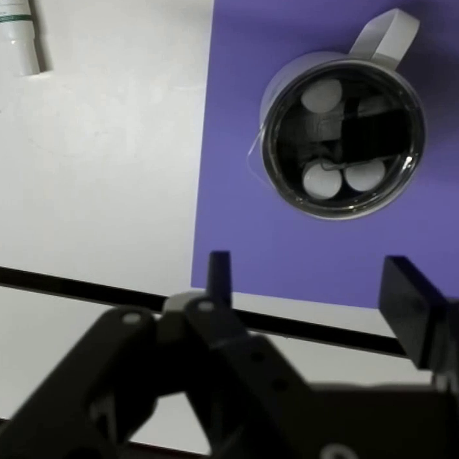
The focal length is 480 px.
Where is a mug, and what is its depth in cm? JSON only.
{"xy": [368, 65], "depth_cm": 23.2}
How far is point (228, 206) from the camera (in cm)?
37.0
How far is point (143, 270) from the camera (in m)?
0.399
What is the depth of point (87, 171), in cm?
36.8
